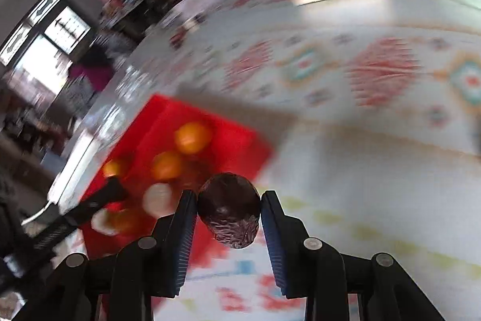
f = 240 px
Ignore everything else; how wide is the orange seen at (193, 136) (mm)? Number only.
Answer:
39
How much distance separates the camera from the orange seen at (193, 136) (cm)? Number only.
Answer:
24.8
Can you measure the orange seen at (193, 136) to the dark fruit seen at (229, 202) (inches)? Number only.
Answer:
5.9
